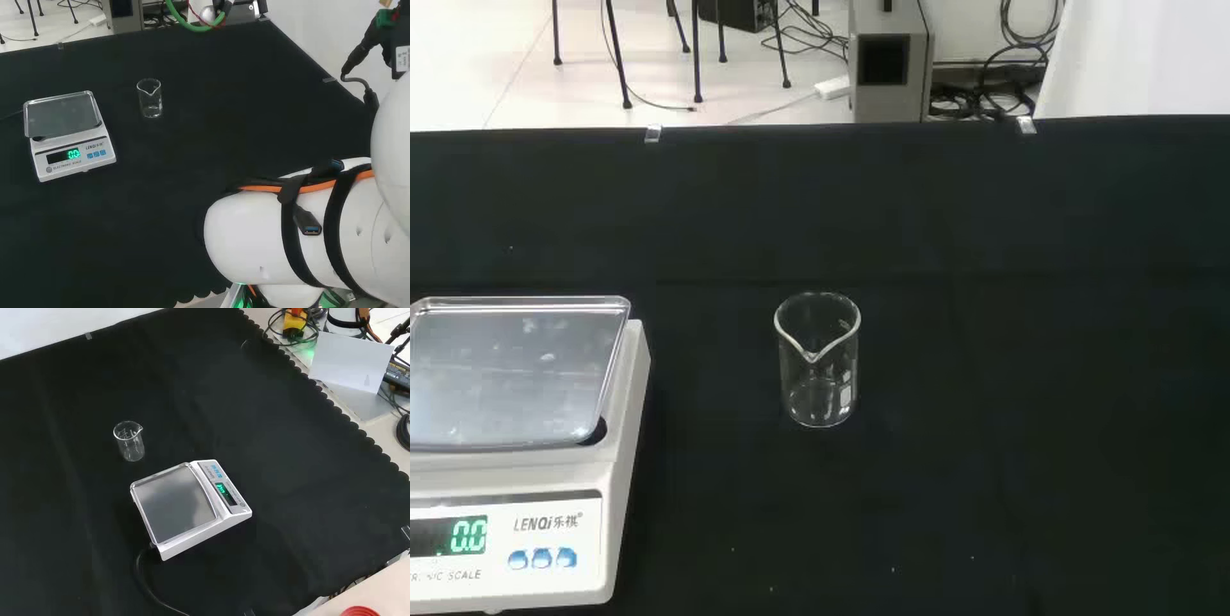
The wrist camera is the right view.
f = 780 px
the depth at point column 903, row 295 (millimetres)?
778 mm
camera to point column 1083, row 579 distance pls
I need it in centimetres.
54.8 cm
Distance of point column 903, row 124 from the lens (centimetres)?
103.8 cm
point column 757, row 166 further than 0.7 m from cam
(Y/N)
Y
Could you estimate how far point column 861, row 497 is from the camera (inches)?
23.6 in
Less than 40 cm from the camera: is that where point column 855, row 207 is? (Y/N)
N
